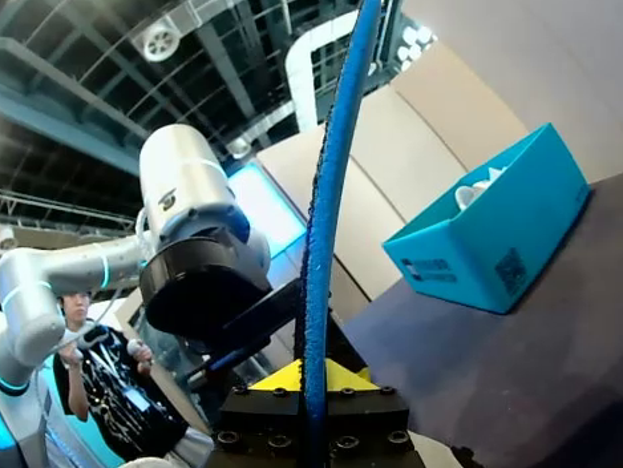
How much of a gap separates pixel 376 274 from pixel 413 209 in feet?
2.176

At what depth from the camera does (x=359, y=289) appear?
1921 mm

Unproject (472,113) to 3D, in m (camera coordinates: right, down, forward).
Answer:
(1.174, -0.917, 1.690)

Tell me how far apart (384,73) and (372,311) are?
6.468 meters

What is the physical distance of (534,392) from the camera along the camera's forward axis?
0.146 meters

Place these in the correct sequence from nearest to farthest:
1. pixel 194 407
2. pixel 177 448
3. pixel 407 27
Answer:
pixel 177 448
pixel 194 407
pixel 407 27

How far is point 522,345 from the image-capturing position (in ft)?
0.684

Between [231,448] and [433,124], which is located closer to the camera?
[231,448]

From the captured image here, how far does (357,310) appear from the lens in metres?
1.913

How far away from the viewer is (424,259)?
17.10 inches

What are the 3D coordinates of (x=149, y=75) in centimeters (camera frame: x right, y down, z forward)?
(-259.3, -262.5, 343.3)

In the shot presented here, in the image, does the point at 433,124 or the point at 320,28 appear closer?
the point at 433,124

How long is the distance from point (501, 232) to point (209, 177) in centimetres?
33.5

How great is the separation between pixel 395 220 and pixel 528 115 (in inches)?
52.32

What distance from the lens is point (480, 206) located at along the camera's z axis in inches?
11.35

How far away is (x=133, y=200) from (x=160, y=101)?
2.368m

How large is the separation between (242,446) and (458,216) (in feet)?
1.005

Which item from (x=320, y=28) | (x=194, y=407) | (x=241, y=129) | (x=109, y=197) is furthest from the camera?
(x=241, y=129)

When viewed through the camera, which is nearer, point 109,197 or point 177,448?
point 177,448

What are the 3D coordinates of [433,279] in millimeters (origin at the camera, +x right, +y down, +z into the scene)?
(212, 77, 447)

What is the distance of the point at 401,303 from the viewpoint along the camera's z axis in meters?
0.625

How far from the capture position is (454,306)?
16.08 inches

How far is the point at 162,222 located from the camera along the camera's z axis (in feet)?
0.716
